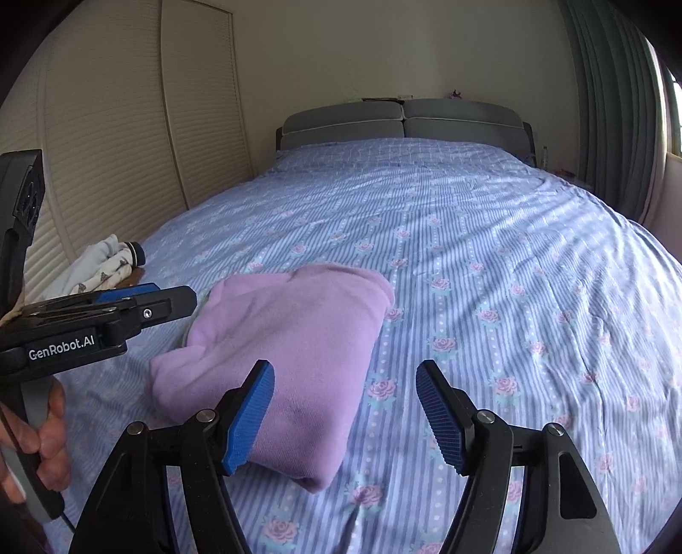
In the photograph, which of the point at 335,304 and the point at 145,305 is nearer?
the point at 145,305

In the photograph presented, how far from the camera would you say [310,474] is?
0.380ft

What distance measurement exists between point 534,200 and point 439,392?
0.70m

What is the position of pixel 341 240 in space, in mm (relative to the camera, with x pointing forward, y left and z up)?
(405, 5, 82)

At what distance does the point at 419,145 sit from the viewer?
3.903 feet

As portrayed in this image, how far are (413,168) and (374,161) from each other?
355 millimetres

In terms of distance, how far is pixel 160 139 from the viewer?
3.686 ft

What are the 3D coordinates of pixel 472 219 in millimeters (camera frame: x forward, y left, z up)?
(421, -229, 133)

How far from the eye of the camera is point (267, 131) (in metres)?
1.94

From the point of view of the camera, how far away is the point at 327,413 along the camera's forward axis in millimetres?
141

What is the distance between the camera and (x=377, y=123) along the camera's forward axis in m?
1.50

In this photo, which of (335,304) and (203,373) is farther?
(335,304)

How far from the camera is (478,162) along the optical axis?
3.353 feet

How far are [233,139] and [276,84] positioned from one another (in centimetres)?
62.4

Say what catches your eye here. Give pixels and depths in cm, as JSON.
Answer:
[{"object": "purple garment", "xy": [290, 350], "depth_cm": 17.2}, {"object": "bed", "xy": [512, 298], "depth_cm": 25.8}]

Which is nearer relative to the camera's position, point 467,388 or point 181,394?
point 181,394

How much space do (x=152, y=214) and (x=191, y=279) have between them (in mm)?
1316

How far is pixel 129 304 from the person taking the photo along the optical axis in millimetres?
95
